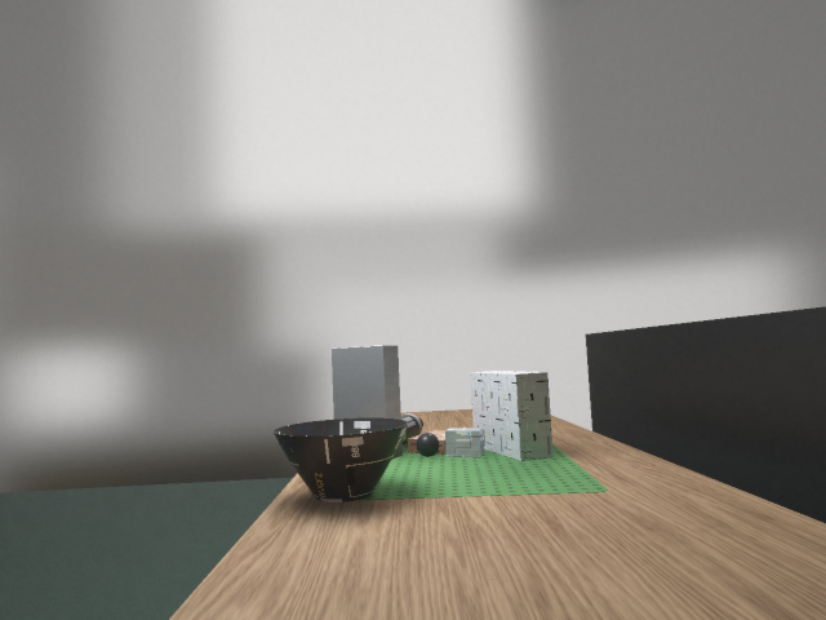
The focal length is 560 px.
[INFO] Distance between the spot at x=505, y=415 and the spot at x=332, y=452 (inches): 15.5 inches
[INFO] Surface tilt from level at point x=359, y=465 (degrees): 59°
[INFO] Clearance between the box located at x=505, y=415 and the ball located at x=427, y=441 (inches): 3.8 inches
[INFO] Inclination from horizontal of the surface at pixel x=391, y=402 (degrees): 90°
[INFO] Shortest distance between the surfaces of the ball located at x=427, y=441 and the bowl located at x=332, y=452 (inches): 7.1 inches
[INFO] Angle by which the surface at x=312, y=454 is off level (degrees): 62°
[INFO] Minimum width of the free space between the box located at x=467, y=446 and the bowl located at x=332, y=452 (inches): 7.8 inches
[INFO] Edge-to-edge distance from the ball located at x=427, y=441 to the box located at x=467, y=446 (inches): 0.5 inches
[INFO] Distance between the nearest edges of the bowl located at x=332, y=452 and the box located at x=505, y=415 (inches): 9.1 inches
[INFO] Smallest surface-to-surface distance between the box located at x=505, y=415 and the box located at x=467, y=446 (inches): 1.0 inches
